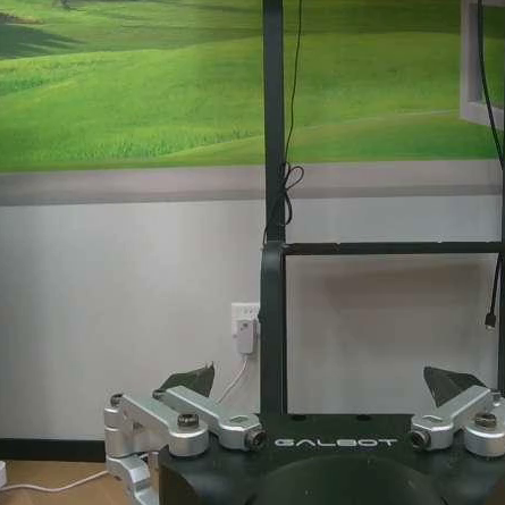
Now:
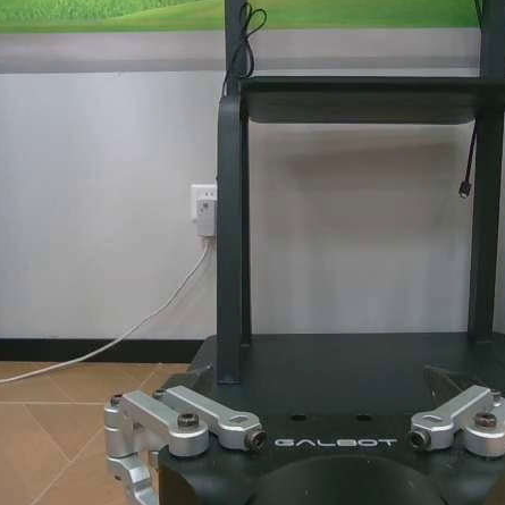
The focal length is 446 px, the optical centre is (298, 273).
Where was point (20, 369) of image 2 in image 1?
[74, 475]
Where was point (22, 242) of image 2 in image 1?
[77, 352]
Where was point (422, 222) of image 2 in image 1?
[450, 338]
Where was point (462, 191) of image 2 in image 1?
[487, 322]
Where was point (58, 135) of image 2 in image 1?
[112, 257]
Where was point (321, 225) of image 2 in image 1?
[353, 340]
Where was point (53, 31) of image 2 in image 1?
[111, 167]
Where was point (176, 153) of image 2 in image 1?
[218, 274]
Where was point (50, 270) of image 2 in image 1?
[102, 378]
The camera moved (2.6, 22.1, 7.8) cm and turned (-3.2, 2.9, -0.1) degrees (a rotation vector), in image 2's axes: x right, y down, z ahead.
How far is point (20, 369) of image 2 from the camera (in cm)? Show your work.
In image 1: (74, 475)
Lens distortion: small
With the camera's turn undone = (74, 475) rotated by (3.2, -2.9, 0.1) degrees = (50, 450)
Shift in y = 450 − 369 = 81 px
Pixels from centre = 450 − 273 = 177 px
Depth = (focal length × move down − pixels from centre × move ahead) ÷ shift = (446 × 22.1 − 177 × 7.8) ÷ 81 = (9856.6 − 1380.6) ÷ 81 = 8476 ÷ 81 = 104.6 cm
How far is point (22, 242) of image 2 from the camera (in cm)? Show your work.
In image 1: (77, 352)
Lens distortion: small
With the camera's turn undone = (77, 352) rotated by (3.2, -2.9, 0.1) degrees = (50, 328)
Shift in y = 328 − 242 = 86 px
Pixels from centre = 328 − 273 = 55 px
Depth = (focal length × move down − pixels from centre × move ahead) ÷ shift = (446 × 22.1 − 55 × 7.8) ÷ 86 = (9856.6 − 429) ÷ 86 = 9427.6 ÷ 86 = 109.6 cm
